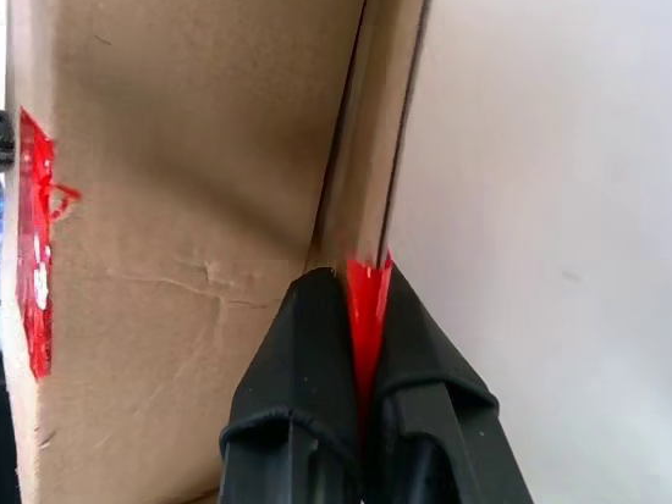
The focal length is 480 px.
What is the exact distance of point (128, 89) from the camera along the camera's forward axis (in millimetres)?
72

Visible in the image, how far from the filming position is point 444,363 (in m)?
0.062

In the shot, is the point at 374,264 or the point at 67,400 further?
the point at 67,400

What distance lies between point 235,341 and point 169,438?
2.9 cm

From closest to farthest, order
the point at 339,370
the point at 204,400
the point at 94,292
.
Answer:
the point at 339,370, the point at 94,292, the point at 204,400

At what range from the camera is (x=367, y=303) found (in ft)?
0.218

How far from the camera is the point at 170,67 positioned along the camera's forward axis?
0.240 ft

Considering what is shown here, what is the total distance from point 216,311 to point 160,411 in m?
0.028

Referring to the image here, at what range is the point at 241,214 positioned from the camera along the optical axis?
9.4cm

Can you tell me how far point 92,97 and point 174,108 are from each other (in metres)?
0.012

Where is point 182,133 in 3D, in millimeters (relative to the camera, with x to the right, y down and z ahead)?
(-26, -20, 80)

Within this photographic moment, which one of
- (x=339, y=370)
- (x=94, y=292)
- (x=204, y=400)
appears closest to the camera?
(x=339, y=370)

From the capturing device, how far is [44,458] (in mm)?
98

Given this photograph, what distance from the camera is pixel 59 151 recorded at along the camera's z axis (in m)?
0.071

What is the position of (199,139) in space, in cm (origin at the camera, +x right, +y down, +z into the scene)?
(-2.4, -2.0, 8.2)

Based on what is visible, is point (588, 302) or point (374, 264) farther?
point (588, 302)

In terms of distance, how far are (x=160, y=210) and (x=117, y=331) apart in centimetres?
2.6

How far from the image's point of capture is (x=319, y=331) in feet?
0.219

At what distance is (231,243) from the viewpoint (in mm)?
95

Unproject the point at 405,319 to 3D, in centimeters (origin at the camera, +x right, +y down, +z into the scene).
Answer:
(0.9, 0.9, 6.7)

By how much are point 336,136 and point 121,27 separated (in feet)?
0.148

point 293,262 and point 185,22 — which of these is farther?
point 293,262

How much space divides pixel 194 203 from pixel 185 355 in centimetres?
3.6
